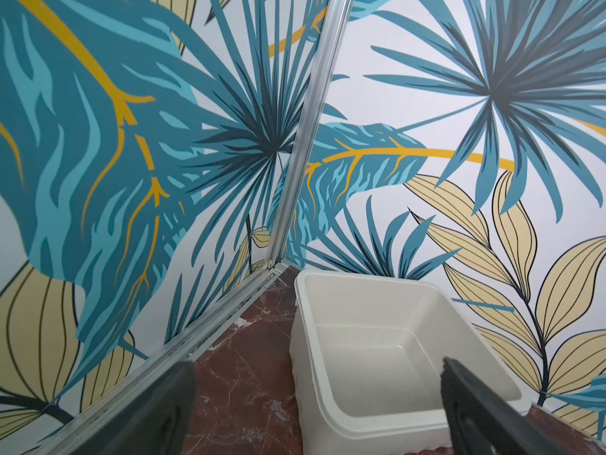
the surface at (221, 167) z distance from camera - 38 centimetres
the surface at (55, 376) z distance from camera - 29 centimetres
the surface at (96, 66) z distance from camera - 20 centimetres
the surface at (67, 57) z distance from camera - 19 centimetres
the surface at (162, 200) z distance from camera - 32 centimetres
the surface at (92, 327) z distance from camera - 31 centimetres
